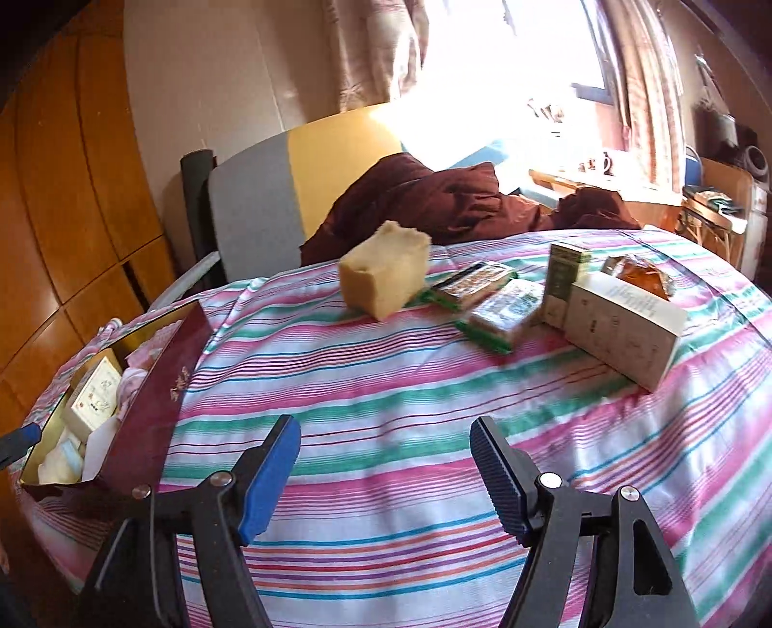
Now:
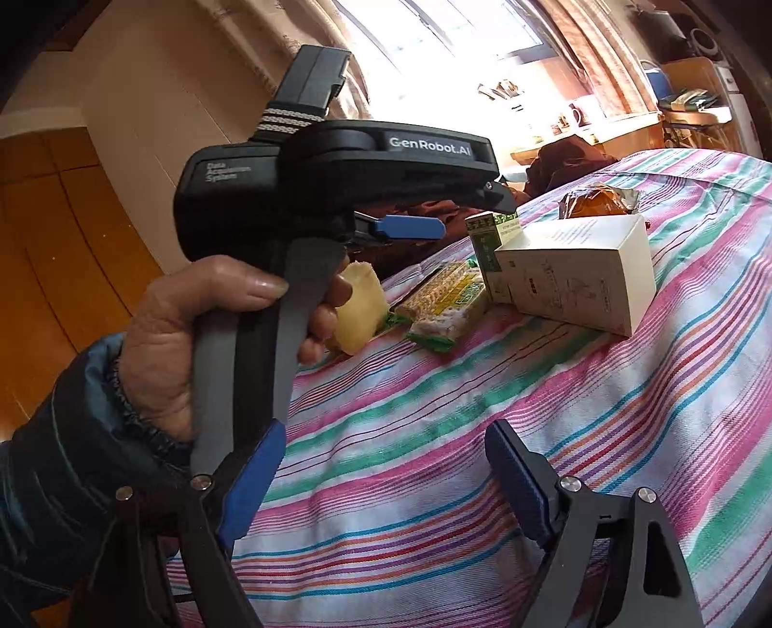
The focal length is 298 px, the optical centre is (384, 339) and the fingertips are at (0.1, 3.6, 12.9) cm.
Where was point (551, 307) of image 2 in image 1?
[600, 348]
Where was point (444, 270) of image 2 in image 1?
[487, 268]
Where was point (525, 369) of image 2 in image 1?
[578, 393]
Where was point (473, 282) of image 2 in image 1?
[526, 295]
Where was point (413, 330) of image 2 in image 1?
[464, 319]
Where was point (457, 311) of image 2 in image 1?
[513, 317]
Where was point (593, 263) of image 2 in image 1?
[653, 334]
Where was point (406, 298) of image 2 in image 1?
[449, 282]
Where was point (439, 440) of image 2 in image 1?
[512, 438]
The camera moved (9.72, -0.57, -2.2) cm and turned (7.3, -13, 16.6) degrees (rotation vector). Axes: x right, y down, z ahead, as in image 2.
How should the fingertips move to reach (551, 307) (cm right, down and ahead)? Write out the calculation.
In image 1: (600, 348)
Lens distortion: too large to triangulate
Depth by eye ≈ 16.8 cm
Right of the camera ≈ 10.7 cm
Down from the camera ≈ -2.1 cm
Offset = (right, down, depth) - fingertips = (10.7, -2.1, 16.8) - (0.1, 3.6, 12.9) = (10.6, -5.7, 3.9) cm
If I closed now, would that point be between the fingertips? no
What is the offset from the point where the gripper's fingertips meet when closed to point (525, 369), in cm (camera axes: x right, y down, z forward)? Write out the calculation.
In image 1: (578, 393)
Lens distortion: too large to triangulate
Depth by eye ≈ 15.7 cm
Right of the camera ≈ 8.1 cm
Down from the camera ≈ 1.7 cm
Offset = (right, down, depth) - fingertips = (8.1, 1.7, 15.7) - (0.1, 3.6, 12.9) = (8.0, -1.9, 2.8) cm
If I closed now, would that point be between the fingertips? no
